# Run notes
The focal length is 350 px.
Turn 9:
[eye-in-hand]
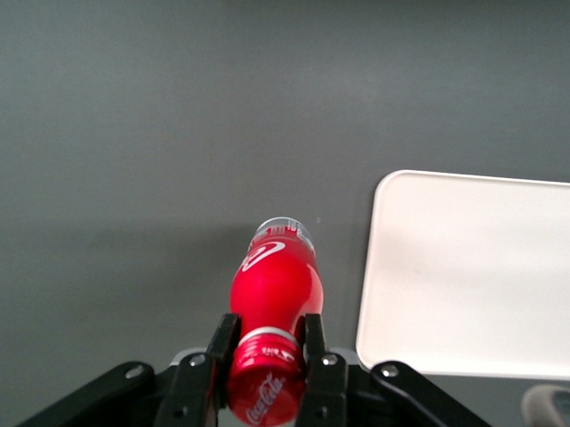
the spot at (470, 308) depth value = 45.5cm
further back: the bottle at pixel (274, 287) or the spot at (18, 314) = the spot at (18, 314)
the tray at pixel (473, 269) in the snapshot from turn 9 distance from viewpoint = 44.5cm
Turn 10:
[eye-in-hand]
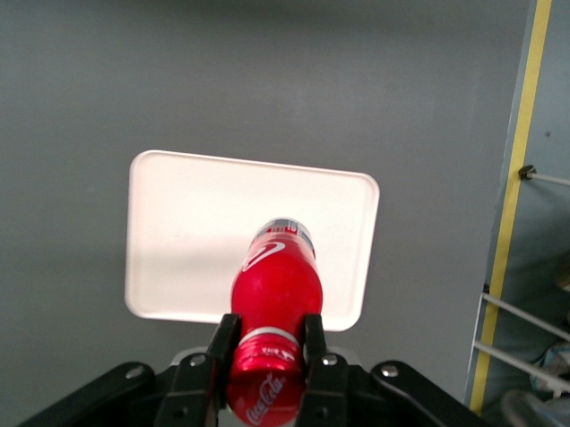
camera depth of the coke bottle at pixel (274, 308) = 15.0cm
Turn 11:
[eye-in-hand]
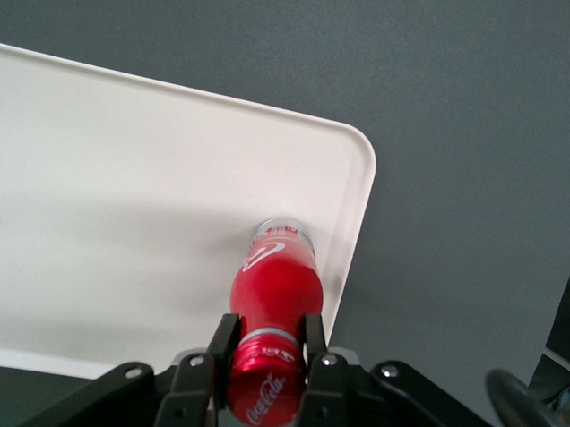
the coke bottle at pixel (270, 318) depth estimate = 14.7cm
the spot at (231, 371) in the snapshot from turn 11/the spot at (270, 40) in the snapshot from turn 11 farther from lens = the spot at (270, 40) in the snapshot from turn 11
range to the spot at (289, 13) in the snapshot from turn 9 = 37.8cm
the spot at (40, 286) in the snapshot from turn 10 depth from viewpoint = 53.9cm
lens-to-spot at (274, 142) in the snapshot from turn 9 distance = 40.3cm
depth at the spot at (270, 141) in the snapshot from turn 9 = 40.3cm
